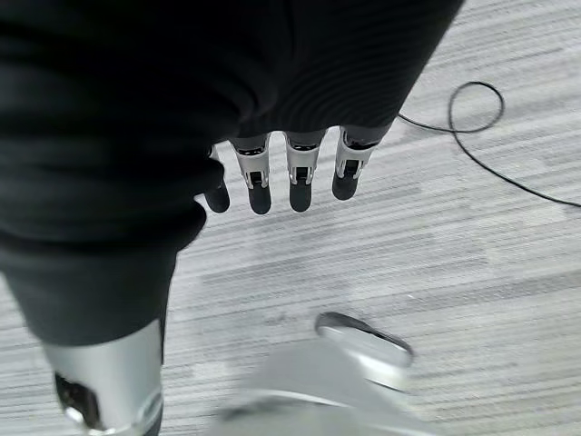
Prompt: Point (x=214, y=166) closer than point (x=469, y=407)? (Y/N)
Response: Y

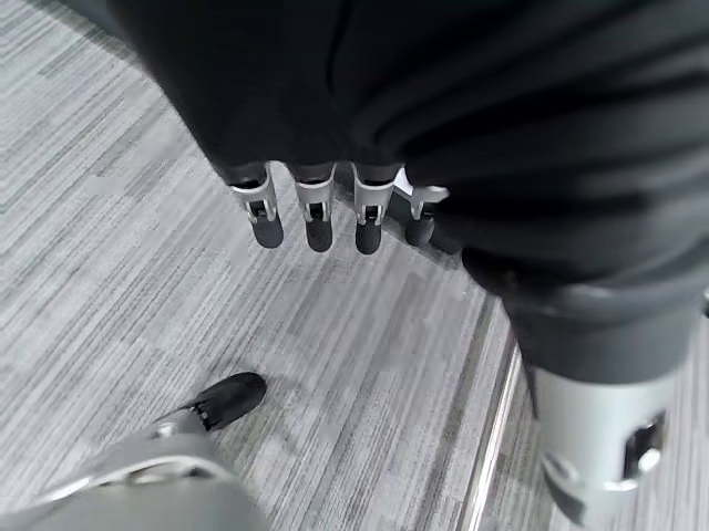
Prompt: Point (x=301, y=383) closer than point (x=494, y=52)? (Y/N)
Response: N

